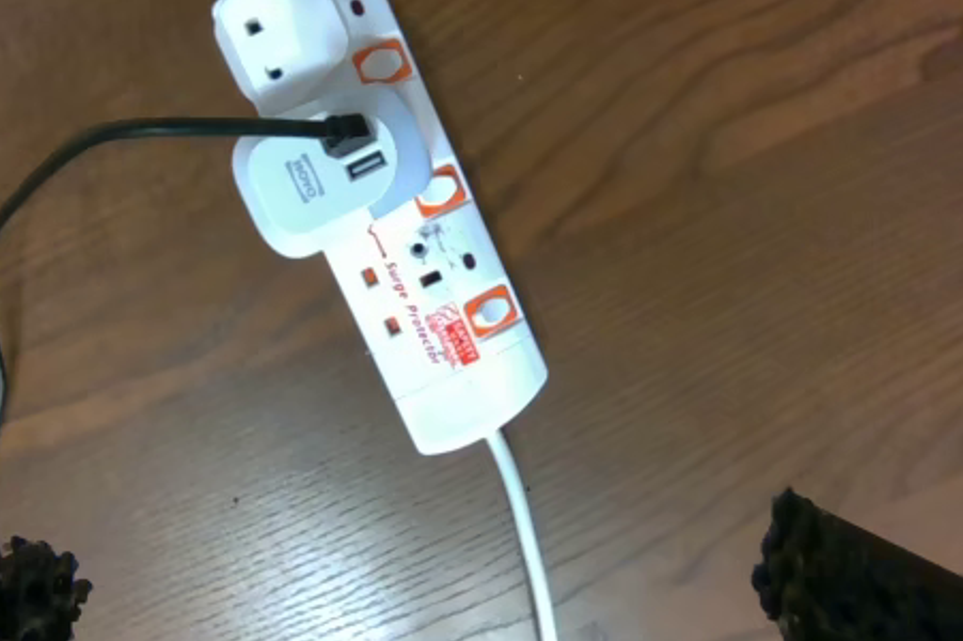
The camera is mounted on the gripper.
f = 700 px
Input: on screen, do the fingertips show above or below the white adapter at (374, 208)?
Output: below
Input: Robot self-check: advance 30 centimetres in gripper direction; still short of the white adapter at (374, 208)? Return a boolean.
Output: false
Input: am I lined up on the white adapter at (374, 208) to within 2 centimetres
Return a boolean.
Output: true
